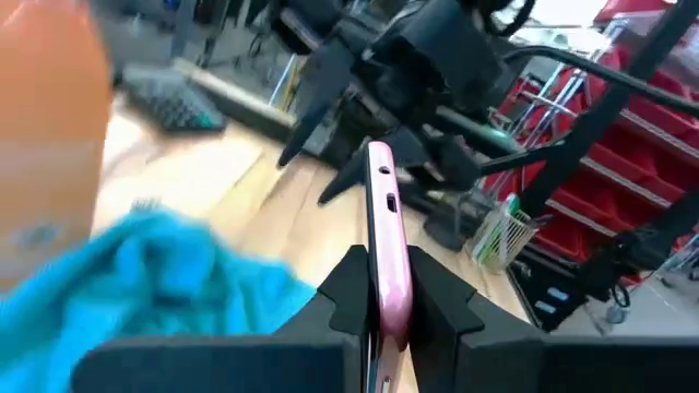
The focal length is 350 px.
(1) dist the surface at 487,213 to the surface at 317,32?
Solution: roughly 49.6cm
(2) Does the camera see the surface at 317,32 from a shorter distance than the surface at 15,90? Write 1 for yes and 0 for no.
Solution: 0
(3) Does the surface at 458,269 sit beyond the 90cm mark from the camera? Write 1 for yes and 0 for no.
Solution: 0
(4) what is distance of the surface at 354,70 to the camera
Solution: roughly 24.9cm
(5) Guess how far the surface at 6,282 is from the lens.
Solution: roughly 23.8cm
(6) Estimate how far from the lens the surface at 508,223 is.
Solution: roughly 60.9cm
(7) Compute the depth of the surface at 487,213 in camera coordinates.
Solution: roughly 63.4cm
